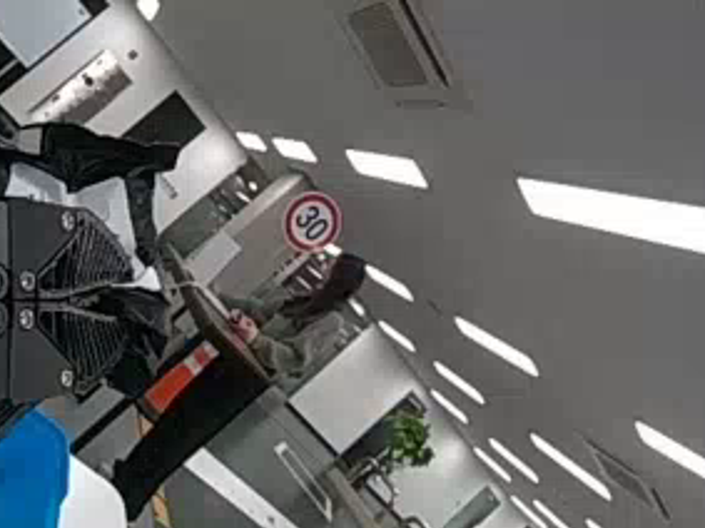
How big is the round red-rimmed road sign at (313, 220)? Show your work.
Physical size ~ 44.1 cm
Edge pixels: (313, 193), (313, 250)
Size in pixels = 250 - 193 = 57 px
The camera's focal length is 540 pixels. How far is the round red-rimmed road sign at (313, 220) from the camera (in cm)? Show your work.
Distance = focal length * physical size / size in pixels = 540 * 44.1 / 57 = 417.8 cm
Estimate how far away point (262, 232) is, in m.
6.269
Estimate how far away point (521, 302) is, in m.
4.262
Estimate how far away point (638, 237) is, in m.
2.547
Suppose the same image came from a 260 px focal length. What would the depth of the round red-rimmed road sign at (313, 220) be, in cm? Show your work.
Distance = focal length * physical size / size in pixels = 260 * 44.1 / 57 = 201.2 cm
